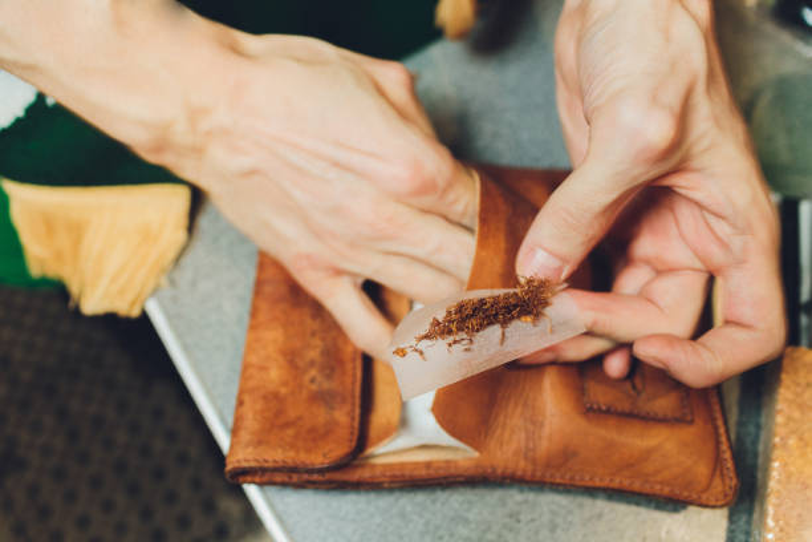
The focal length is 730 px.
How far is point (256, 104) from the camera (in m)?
0.27
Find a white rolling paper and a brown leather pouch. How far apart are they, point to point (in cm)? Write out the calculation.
White rolling paper: at (479, 346), depth ≈ 23.8 cm
Brown leather pouch: at (480, 411), depth ≈ 25.8 cm
Gap across the image ≈ 2.5 cm
Depth gap = 25.8 - 23.8 = 2.0 cm
Straight-line distance = sqrt(gap across the image^2 + depth gap^2) = sqrt(2.5^2 + 2.0^2) = 3.2 cm
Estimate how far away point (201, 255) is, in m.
0.33
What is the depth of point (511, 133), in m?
0.35
